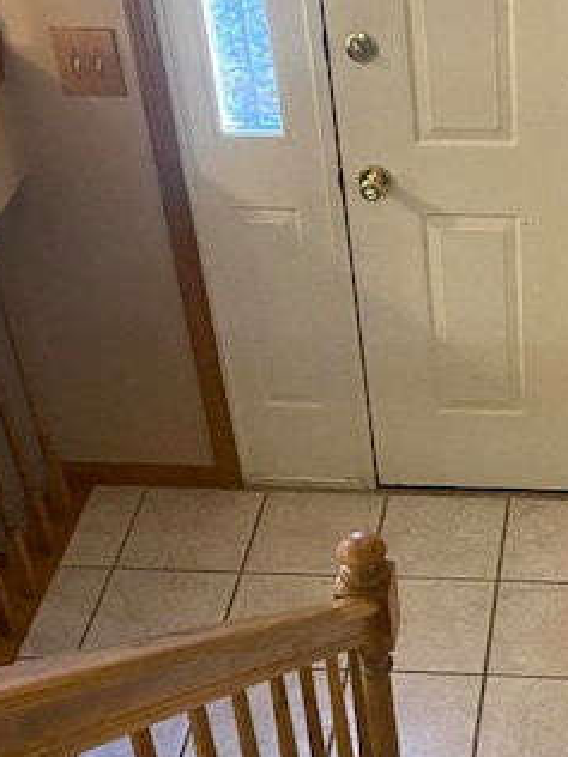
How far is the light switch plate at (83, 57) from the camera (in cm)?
311.3
